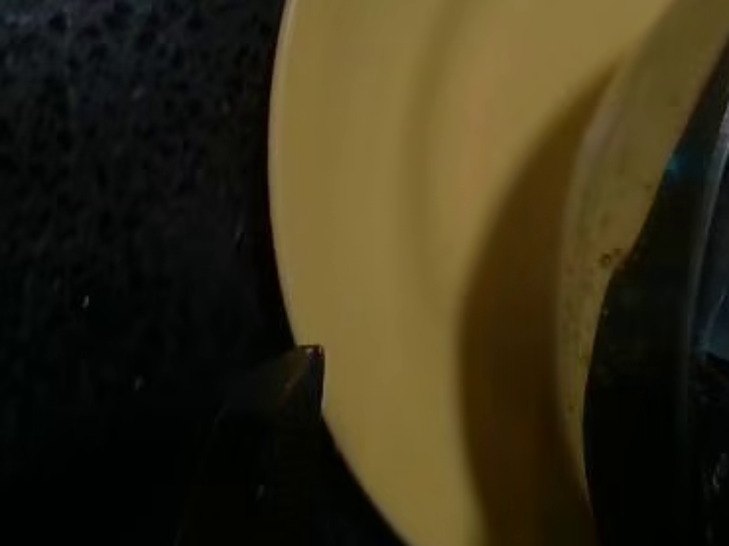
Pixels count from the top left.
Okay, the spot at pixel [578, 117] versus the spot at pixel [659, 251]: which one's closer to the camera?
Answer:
spot at pixel [659, 251]
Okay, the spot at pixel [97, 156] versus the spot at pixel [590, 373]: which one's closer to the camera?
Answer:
spot at pixel [590, 373]
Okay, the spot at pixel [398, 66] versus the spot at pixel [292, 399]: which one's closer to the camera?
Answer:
spot at pixel [292, 399]
